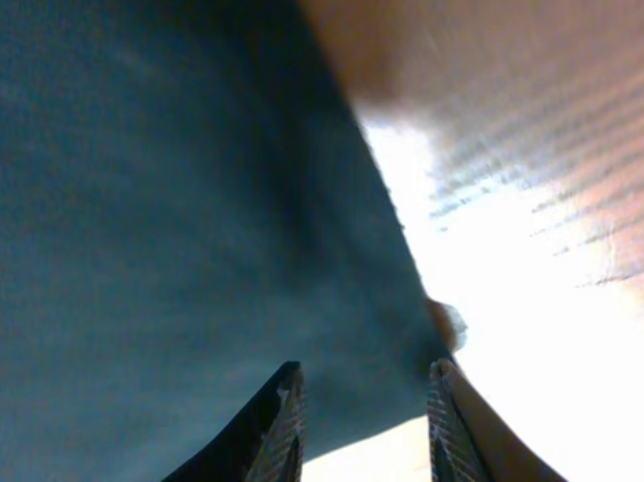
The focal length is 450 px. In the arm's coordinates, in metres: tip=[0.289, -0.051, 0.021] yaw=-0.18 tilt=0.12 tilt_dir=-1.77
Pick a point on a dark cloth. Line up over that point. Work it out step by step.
Dark cloth: pixel (170, 254)
Spot straight below the gripper: (366, 294)
Error right in the picture ≈ -0.052 m
Error up in the picture ≈ 0.014 m
Picture right, in the arm's axes = (cos(yaw), sin(yaw)) = (cos(-0.18), sin(-0.18)) = (0.984, -0.179)
Picture up, in the arm's axes = (-sin(yaw), cos(yaw)) = (0.179, 0.984)
Move = error right * picture right + error up * picture up = -0.052 * (0.984, -0.179) + 0.014 * (0.179, 0.984) = (-0.049, 0.023) m
New position = tip + move = (0.289, -0.051) + (-0.049, 0.023) = (0.240, -0.028) m
Length of the move = sqrt((-0.049)^2 + 0.023^2) = 0.054 m
Lined up to begin with (within 0.02 m)? 0.054 >= 0.02, so no
